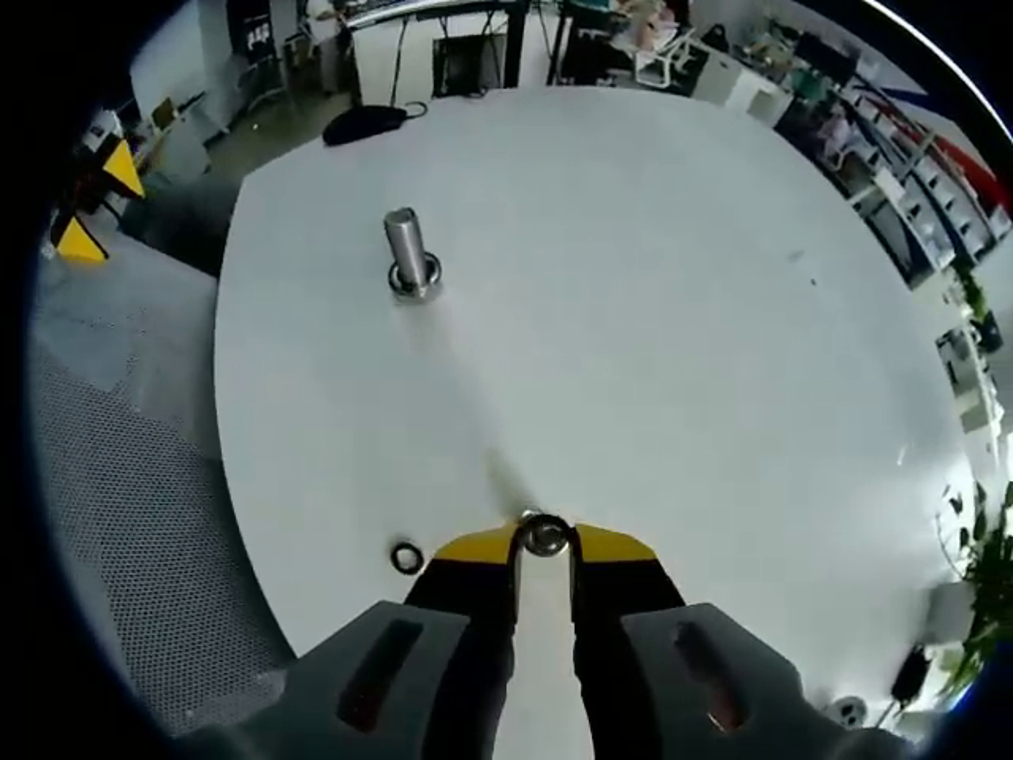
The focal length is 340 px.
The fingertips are 1.9 inches off the work surface.
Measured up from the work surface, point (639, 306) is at 0.0 inches.
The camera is 7.3 inches above the work surface.
